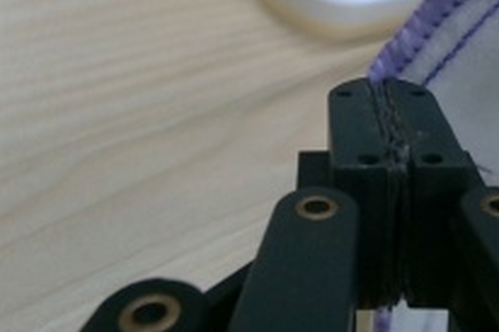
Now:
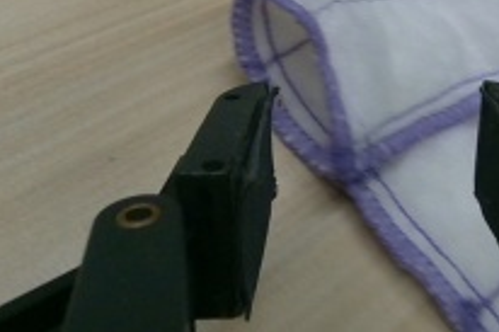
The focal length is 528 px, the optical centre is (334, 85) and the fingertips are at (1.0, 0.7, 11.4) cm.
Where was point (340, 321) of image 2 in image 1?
out of view
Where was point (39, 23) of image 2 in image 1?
[113, 251]
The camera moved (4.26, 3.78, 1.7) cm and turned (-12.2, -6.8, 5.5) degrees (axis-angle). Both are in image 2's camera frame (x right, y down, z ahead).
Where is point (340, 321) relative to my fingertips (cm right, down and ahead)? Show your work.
Same point in image 1: out of view, so can't triangulate
Estimated depth ≈ 12.4 cm
Right of the camera = (x - centre x) * depth / focal length = (340 - 334) * 12.4 / 528 = 0.1 cm
Down from the camera = (y - centre y) * depth / focal length = (321 - 85) * 12.4 / 528 = 5.5 cm
Offset = (right, down, depth) - fingertips = (0.1, 5.5, 12.4) - (1.0, 0.7, 11.4) = (-0.9, 4.8, 1.0) cm
Between the fingers? no
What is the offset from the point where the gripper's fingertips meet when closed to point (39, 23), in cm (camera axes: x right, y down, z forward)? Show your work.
Same point in image 1: (113, 251)
Lens distortion: small
With the camera's turn undone = (113, 251) rotated by (12.2, 6.8, -5.5) degrees = (202, 145)
Shift in x = 202 - 39 = 163 px
Pixels from centre = 202 - 334 = -132 px
Depth = (focal length * move right - pixels from centre * move ahead) / shift = (528 * 4.26 - (-132) * 1.7) / 163 = (2249.28 - (-224.4)) / 163 = 2473.68 / 163 = 15.2 cm
Right of the camera = (x - centre x) * depth / focal length = (39 - 334) * 15.2 / 528 = -8.5 cm
Down from the camera = (y - centre y) * depth / focal length = (23 - 85) * 15.2 / 528 = -1.8 cm
Offset = (right, down, depth) - fingertips = (-8.5, -1.8, 15.2) - (1.0, 0.7, 11.4) = (-9.5, -2.5, 3.8) cm
Between the fingers? no
